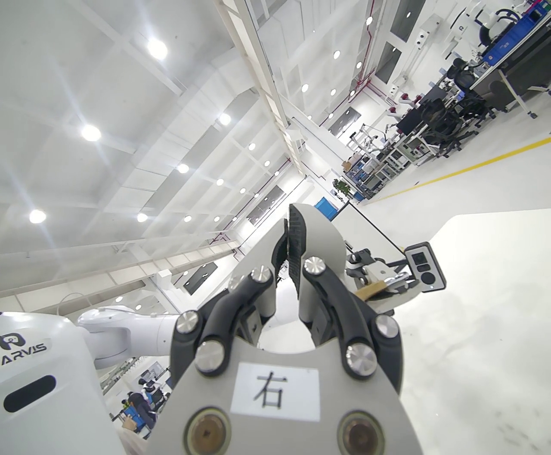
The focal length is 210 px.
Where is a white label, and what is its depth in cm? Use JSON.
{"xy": [267, 391], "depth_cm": 5.6}
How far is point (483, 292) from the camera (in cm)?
33.8
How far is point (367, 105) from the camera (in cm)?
648.1
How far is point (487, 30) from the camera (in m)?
2.401
